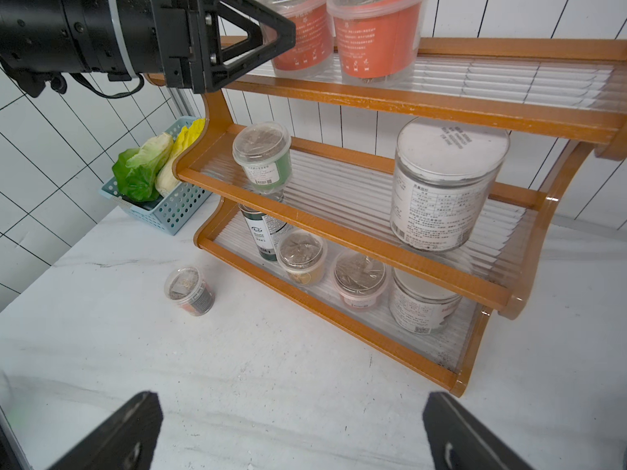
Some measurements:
1. Tell me the sideways distance I'd have to cover to line up with the large jar.
a. left: 5 in b. right: 5 in
b
2. Figure out whether the dark can lies left or right of the hand.
a. left b. right
a
3. Is the large jar beyond where the jaws end up after a 3.7 in advance along their pointing direction?
a. Yes b. No
a
4. Should the gripper go up or down in the onboard camera view so it's aimed squarely at the large jar?
a. up b. down
a
5. Gripper needs to face the orange cups. What's the shift across and up/down?
a. left: 2 in, then down: 5 in b. right: 2 in, then down: 5 in c. right: 2 in, then up: 5 in d. left: 2 in, then up: 5 in
c
